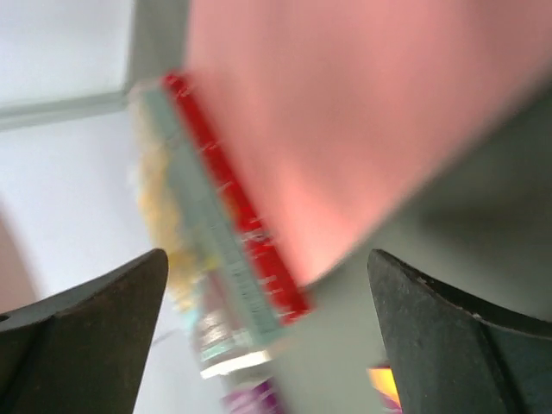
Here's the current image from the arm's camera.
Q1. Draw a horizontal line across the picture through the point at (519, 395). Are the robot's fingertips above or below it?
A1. The robot's fingertips appear above the point at (519, 395) in the picture.

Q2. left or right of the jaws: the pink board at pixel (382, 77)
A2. Hmm, right.

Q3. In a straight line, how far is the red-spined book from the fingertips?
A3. 5.2 cm in a straight line.

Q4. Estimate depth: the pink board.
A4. That's 10.8 cm.

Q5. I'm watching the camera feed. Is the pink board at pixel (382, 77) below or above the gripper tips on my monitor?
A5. In the image, the pink board at pixel (382, 77) is above the gripper tips.

